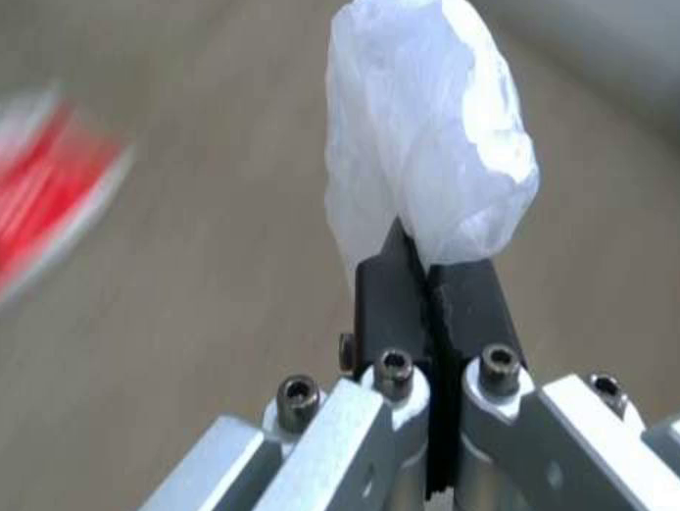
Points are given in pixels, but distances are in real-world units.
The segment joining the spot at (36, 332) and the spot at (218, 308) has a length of 15.9cm.
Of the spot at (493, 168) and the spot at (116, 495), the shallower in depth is the spot at (493, 168).
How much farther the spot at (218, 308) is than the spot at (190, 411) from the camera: 8.0cm.
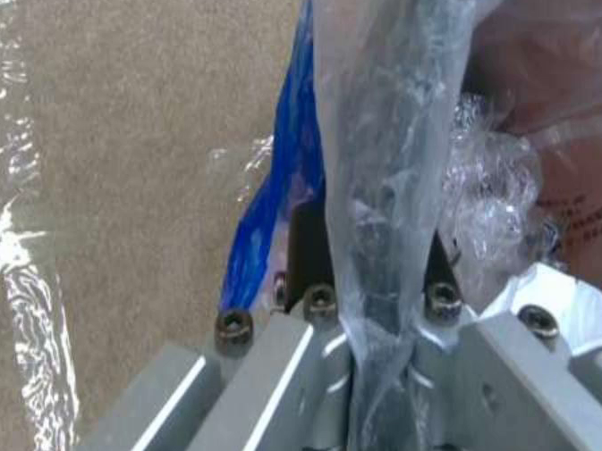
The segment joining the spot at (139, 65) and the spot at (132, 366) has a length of 20.2cm.
